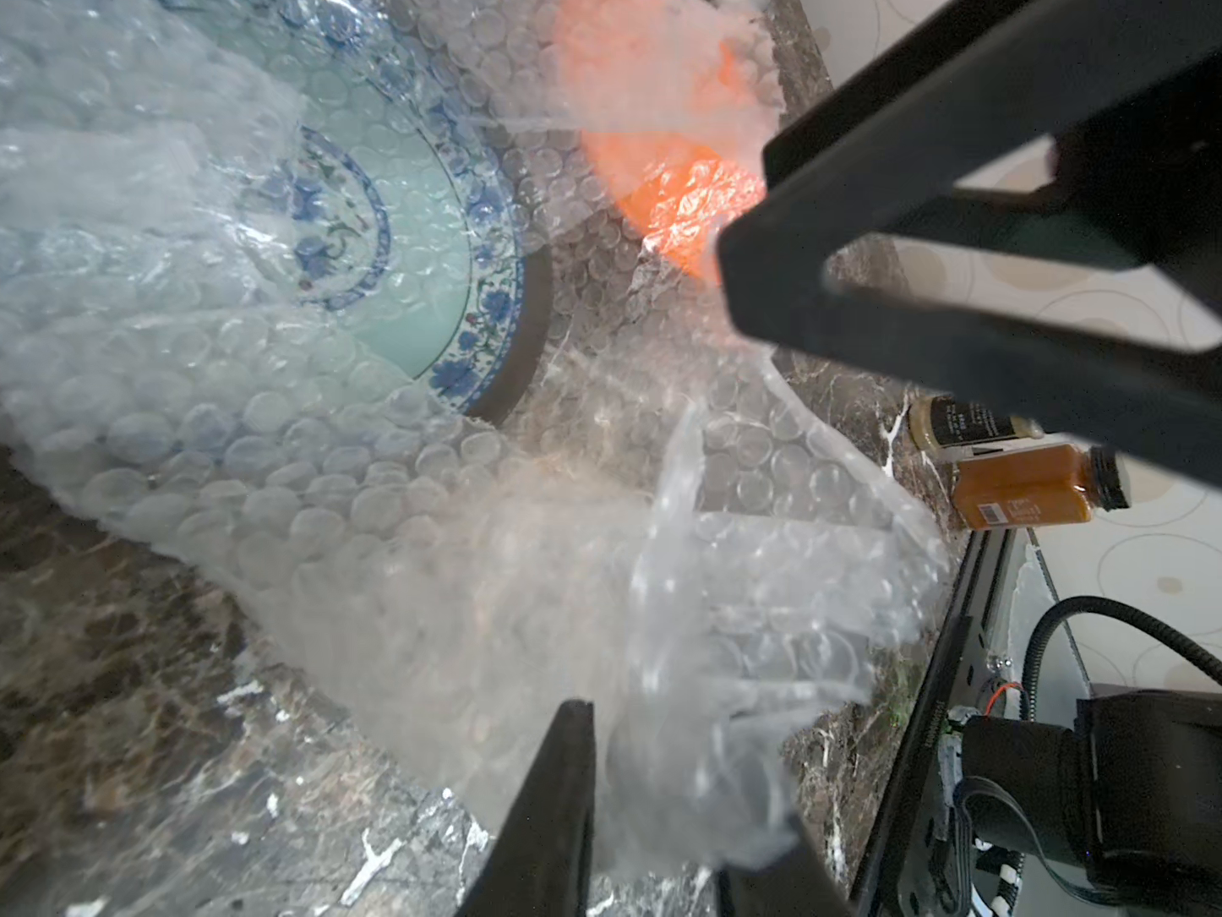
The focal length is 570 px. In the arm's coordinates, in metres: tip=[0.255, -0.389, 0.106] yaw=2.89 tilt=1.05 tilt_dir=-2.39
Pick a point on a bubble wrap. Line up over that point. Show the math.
Bubble wrap: at (150, 404)
Going straight down, the gripper lands at: (421, 692)
Error right in the picture: about -0.073 m
Error up in the picture: about 0.056 m
Picture right, in the arm's axes = (cos(yaw), sin(yaw)) = (cos(2.89), sin(2.89)) = (-0.969, 0.249)
Picture up, in the arm's axes = (-sin(yaw), cos(yaw)) = (-0.249, -0.969)
Move = error right * picture right + error up * picture up = -0.073 * (-0.969, 0.249) + 0.056 * (-0.249, -0.969) = (0.057, -0.072) m
Goal = tip + move = (0.255, -0.389) + (0.057, -0.072) = (0.312, -0.461) m
Distance to move = sqrt(0.057^2 + (-0.072)^2) = 0.092 m
Already lined up (within 0.02 m)? 0.092 >= 0.02, so no
